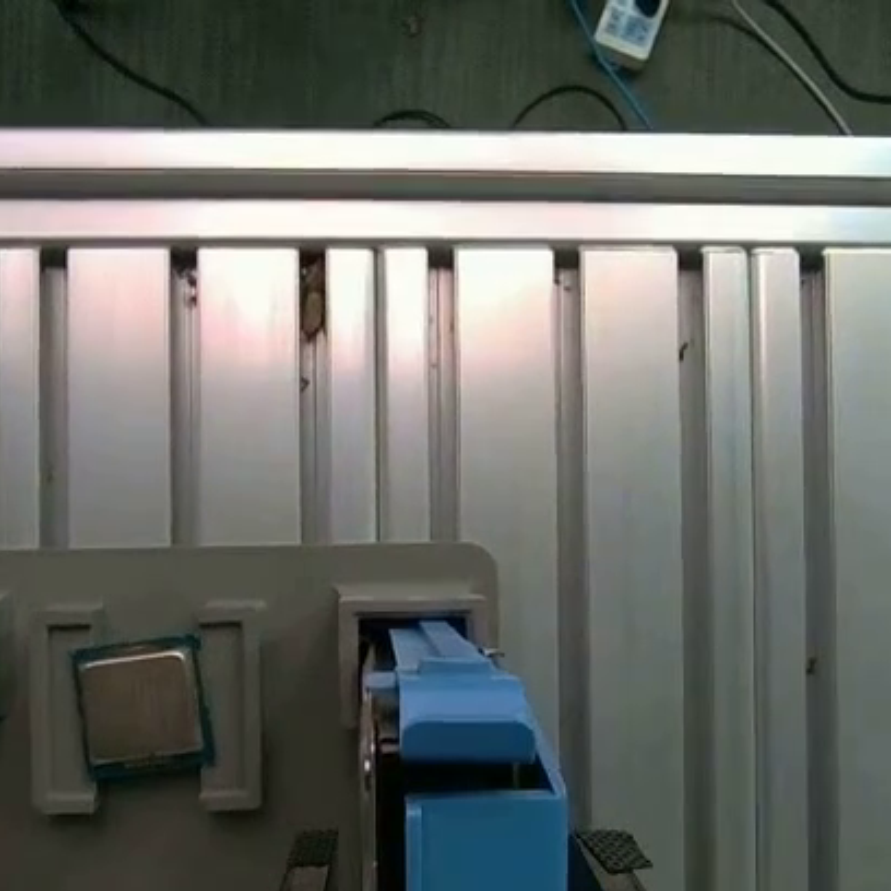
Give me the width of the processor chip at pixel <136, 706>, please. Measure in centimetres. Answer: Just about 3.5 cm.
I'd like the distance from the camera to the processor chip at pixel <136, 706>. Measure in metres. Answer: About 0.244 m.
